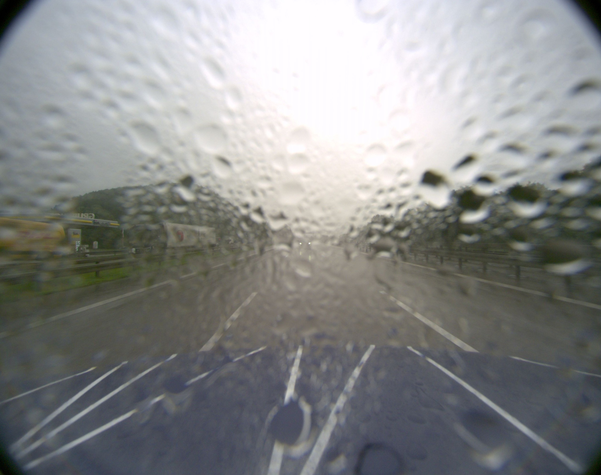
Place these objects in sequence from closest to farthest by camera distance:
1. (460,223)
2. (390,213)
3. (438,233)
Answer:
(460,223), (438,233), (390,213)

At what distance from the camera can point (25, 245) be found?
478 inches

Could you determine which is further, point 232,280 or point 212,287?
point 232,280

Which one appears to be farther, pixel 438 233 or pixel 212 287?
pixel 438 233

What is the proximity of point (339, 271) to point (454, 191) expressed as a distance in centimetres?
4722

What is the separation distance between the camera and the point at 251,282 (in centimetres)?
834

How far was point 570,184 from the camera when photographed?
97.1ft

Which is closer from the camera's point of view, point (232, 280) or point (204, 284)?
point (204, 284)

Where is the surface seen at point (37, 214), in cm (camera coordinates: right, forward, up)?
(-3278, 2622, 316)

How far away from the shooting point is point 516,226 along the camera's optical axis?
96.4ft

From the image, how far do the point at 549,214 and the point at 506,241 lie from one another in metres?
5.63

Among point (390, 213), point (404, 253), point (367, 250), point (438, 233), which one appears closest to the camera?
point (404, 253)

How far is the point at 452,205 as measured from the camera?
40.6 m

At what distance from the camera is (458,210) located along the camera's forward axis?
3881 cm

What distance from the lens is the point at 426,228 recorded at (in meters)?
51.3

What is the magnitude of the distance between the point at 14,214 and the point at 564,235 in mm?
66126

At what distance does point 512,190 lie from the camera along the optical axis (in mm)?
37654

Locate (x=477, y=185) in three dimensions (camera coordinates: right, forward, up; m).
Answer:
(33.69, 40.52, 10.44)

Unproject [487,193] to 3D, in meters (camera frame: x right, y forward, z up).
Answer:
(33.13, 37.54, 8.27)

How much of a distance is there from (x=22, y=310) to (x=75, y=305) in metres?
1.16

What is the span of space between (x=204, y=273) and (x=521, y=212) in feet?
135

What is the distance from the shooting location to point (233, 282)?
27.8ft

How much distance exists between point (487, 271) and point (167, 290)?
1239 cm
